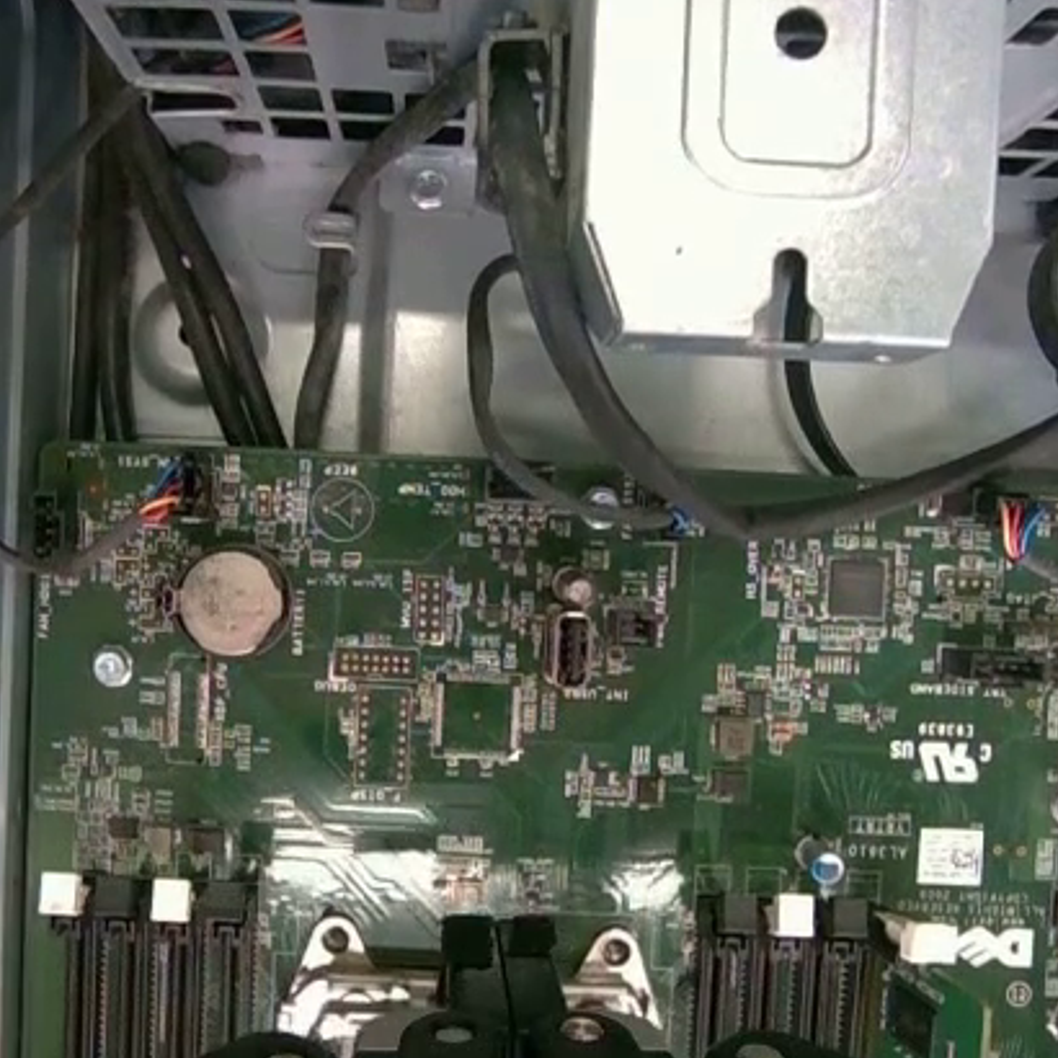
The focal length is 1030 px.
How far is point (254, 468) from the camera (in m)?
0.20
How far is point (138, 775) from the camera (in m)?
0.20
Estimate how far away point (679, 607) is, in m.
0.20
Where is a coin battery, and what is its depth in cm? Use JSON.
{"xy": [233, 597], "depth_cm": 19.5}
